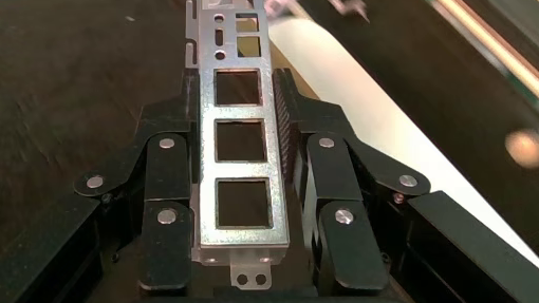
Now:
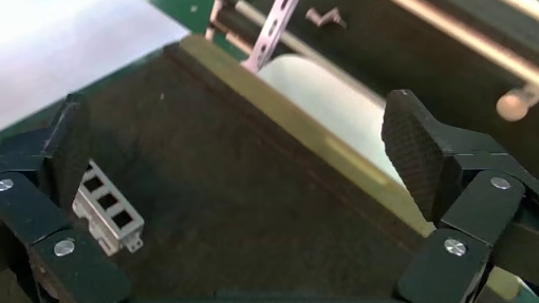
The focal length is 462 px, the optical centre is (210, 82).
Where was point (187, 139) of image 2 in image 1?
[147, 80]
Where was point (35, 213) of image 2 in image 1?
on the gripper
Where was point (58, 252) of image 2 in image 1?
on the gripper
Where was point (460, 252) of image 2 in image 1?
on the gripper
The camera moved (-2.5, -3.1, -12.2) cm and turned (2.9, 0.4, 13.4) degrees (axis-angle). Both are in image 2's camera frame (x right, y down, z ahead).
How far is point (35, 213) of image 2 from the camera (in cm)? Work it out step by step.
Same point in image 1: it moves with the camera, so can't triangulate
Depth by eye ≈ 9.4 cm
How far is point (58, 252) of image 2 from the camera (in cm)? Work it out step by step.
Same point in image 1: it moves with the camera, so can't triangulate
Depth by eye ≈ 8.3 cm
